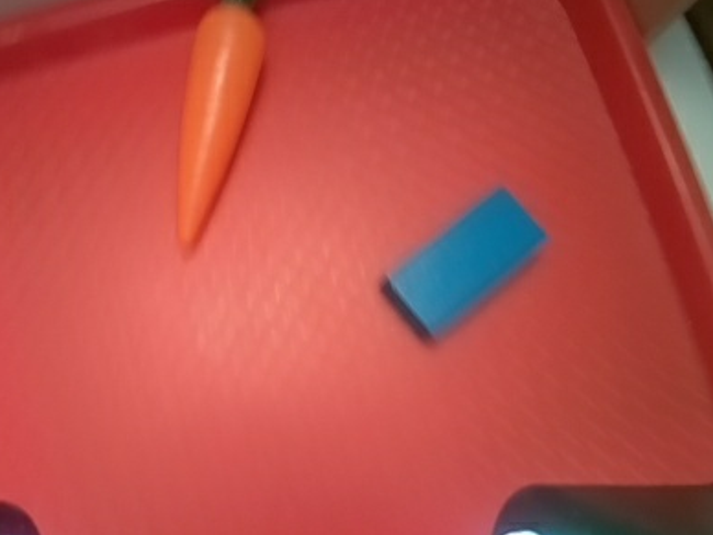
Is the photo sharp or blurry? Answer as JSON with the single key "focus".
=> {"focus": "blurry"}
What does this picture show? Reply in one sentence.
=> A carrot and a blue rectangular block lie apart on a red tray, with dark gripper parts at the bottom edge.
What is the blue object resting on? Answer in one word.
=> Tray
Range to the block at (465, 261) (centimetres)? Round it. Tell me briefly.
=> 26 centimeters, roughly.
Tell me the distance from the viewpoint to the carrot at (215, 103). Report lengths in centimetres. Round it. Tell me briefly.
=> About 26 centimeters from the camera.
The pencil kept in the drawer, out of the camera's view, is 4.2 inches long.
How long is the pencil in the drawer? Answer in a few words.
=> 4.2 inches
